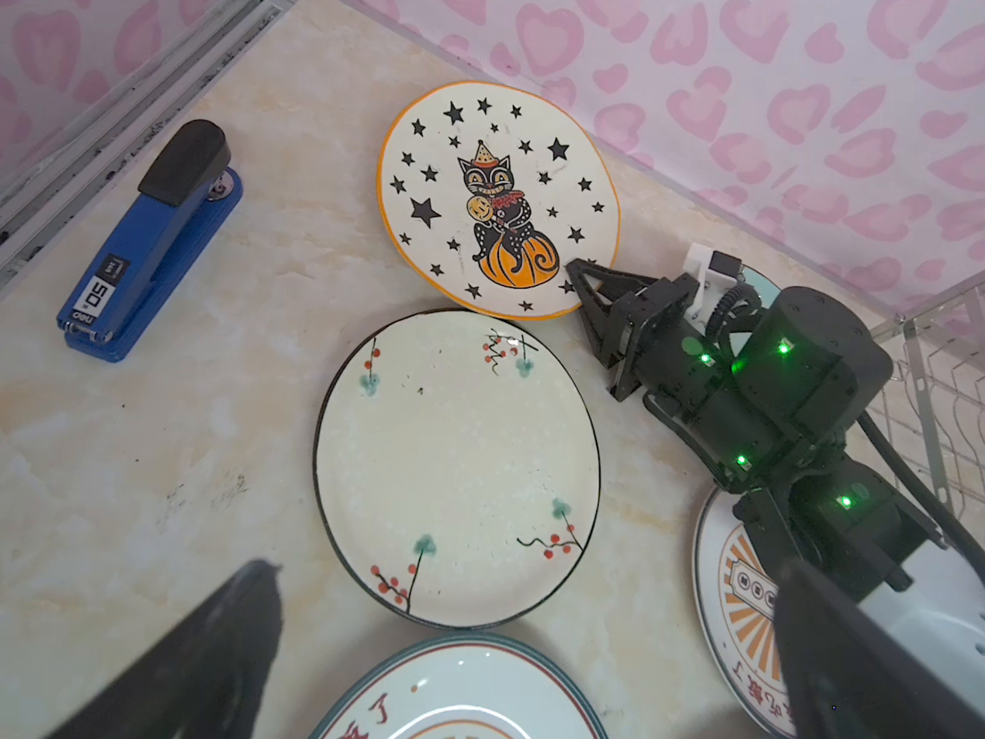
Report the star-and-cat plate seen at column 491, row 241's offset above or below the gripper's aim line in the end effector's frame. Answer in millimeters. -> Down: 77 mm
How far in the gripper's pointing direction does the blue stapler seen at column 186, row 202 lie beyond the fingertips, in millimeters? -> 264 mm
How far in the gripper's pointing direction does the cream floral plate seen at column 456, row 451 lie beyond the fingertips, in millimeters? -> 222 mm
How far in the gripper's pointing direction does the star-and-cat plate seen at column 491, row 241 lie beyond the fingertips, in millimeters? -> 364 mm
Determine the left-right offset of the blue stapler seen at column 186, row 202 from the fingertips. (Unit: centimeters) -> Left: 21.0 cm
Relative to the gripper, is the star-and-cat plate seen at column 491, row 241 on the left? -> Yes
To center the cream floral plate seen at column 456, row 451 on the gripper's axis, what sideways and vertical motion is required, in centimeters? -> Left: 4.3 cm, then down: 17.0 cm
